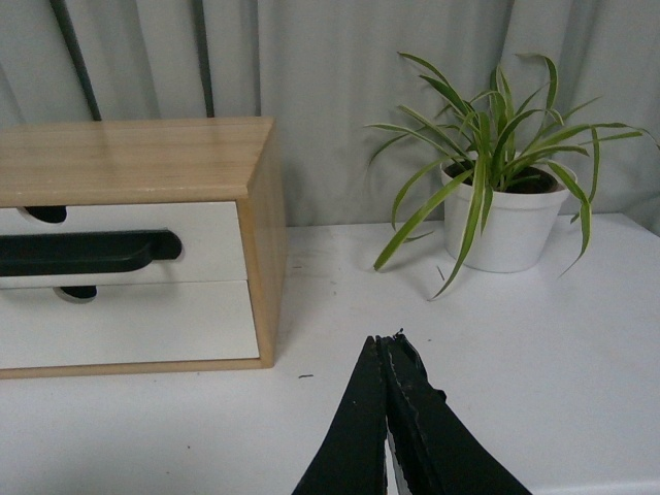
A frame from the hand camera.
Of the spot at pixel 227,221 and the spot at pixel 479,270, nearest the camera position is the spot at pixel 227,221.
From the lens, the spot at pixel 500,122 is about 54 cm away.
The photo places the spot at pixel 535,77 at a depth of 57 cm.
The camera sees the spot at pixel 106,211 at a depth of 34 cm.
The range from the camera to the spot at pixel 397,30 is 55 cm.
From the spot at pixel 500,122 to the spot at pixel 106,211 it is 48 cm.
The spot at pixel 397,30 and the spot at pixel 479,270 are 35 cm apart.
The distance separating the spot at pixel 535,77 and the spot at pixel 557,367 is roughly 40 cm.
